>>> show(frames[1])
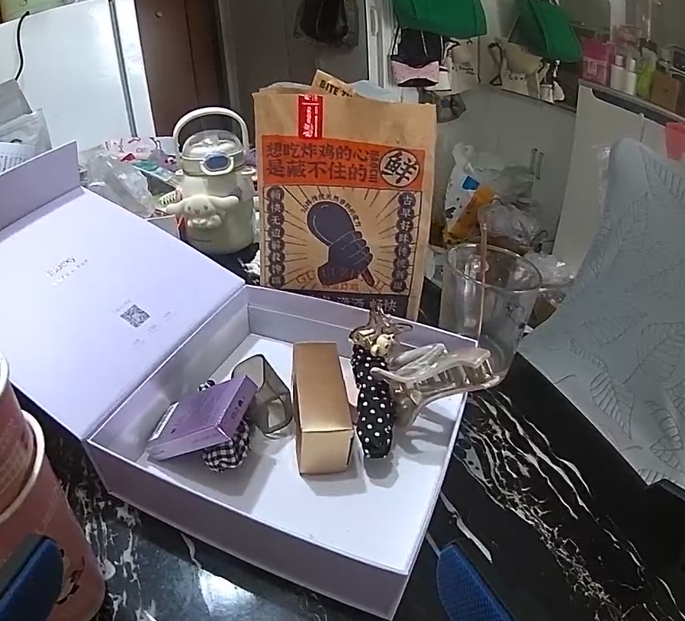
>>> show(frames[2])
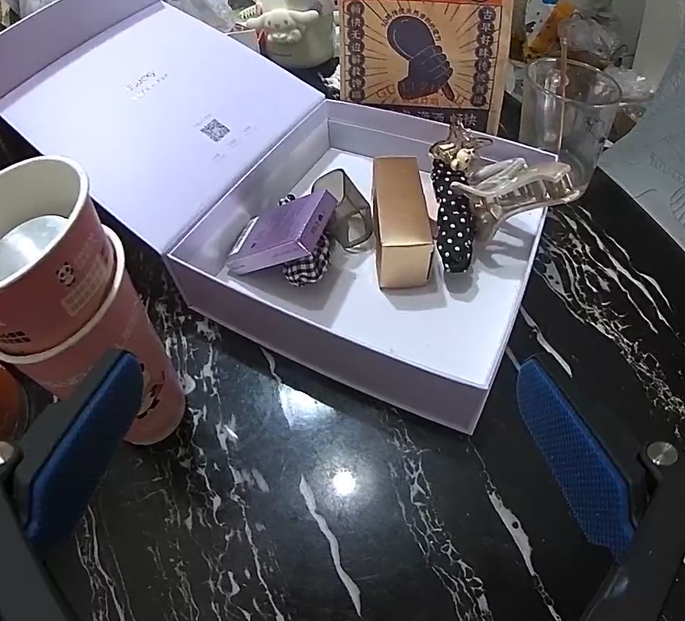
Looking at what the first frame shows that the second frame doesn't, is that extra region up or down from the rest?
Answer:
up
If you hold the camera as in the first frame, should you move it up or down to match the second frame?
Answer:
down
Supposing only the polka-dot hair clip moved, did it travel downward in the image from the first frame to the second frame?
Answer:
no
